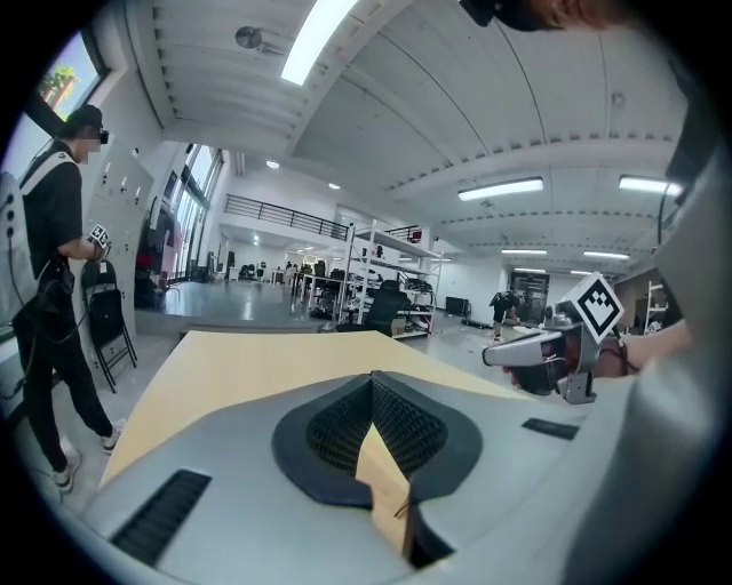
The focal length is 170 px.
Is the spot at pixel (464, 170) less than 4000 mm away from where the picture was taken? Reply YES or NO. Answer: YES
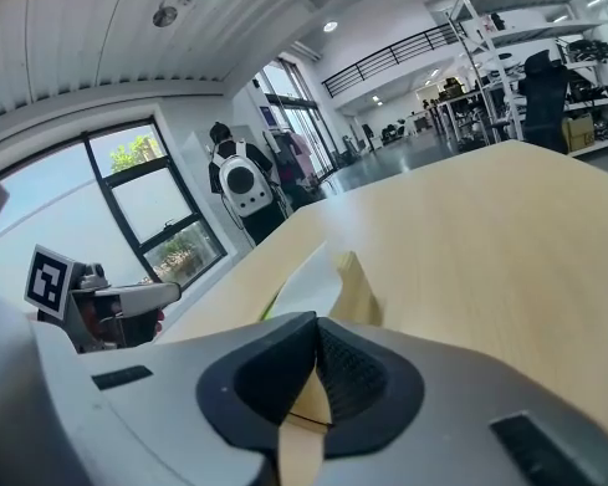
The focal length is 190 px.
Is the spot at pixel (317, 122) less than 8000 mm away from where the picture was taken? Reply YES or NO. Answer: YES
